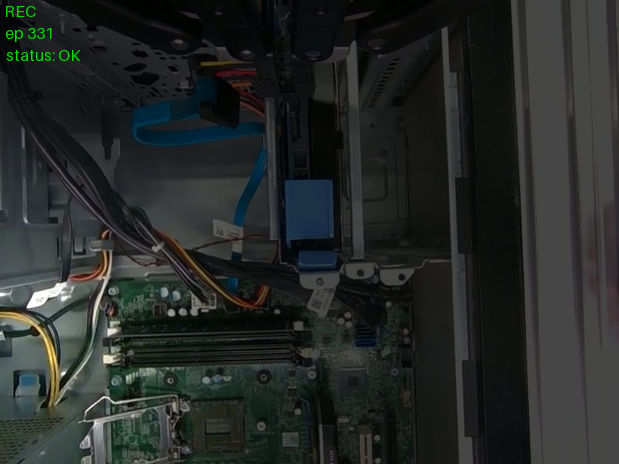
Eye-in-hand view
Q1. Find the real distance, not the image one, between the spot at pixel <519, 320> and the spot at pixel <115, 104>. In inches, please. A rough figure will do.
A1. Roughly 13in.

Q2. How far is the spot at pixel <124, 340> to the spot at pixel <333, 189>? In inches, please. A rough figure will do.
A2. Close to 9in.

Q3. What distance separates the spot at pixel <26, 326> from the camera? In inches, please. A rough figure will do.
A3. That's 12in.

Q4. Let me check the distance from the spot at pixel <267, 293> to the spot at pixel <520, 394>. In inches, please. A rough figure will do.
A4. Around 7in, point to point.

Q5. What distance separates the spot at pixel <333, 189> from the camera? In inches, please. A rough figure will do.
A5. Roughly 7in from the viewpoint.

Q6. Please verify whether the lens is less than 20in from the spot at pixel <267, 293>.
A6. yes

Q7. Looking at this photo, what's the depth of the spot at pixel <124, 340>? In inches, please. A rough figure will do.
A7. It's about 12in away.

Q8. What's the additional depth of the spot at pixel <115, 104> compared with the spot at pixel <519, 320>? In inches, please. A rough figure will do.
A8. Looks like 7in.

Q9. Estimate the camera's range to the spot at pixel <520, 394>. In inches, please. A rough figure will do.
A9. It's 6in away.

